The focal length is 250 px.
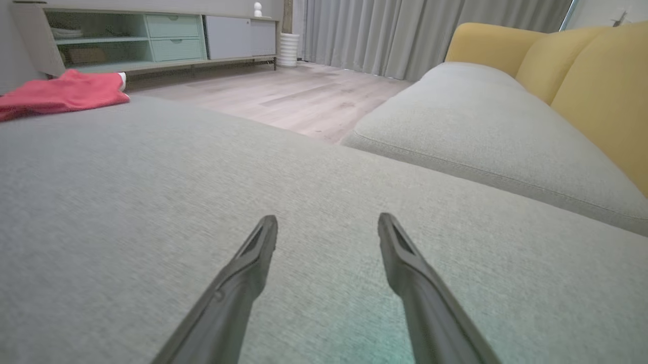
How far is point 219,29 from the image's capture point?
199.7 cm

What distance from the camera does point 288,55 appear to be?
2.95 metres

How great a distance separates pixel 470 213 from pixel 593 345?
111 millimetres

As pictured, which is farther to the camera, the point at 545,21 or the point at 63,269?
the point at 545,21

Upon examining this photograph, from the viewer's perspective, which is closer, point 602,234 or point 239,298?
point 239,298

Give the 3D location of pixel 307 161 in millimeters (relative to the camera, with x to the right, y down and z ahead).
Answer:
(-18, -42, 259)

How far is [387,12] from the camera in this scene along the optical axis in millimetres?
2895

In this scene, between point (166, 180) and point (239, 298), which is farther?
point (166, 180)

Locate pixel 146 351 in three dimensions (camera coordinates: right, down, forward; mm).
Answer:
(-76, 63, 103)

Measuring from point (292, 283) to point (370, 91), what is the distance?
2.57 metres

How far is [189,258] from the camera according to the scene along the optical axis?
142 millimetres

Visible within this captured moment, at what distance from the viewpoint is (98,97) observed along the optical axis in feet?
1.22

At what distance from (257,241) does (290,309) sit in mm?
49

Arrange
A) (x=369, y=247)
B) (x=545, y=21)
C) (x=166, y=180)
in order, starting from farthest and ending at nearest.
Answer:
(x=545, y=21)
(x=166, y=180)
(x=369, y=247)

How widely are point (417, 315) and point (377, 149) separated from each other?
42.5 centimetres

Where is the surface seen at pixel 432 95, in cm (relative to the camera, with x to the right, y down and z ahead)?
(30.1, -30.0, 69.3)

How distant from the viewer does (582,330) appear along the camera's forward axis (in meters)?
0.13

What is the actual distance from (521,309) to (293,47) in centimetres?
338.8

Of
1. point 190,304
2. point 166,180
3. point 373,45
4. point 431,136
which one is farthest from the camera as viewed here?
point 373,45

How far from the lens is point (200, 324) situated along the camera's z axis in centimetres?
6.0

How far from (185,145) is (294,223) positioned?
17.3 cm

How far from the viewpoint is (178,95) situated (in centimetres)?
169.6

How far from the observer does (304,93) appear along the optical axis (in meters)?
2.05
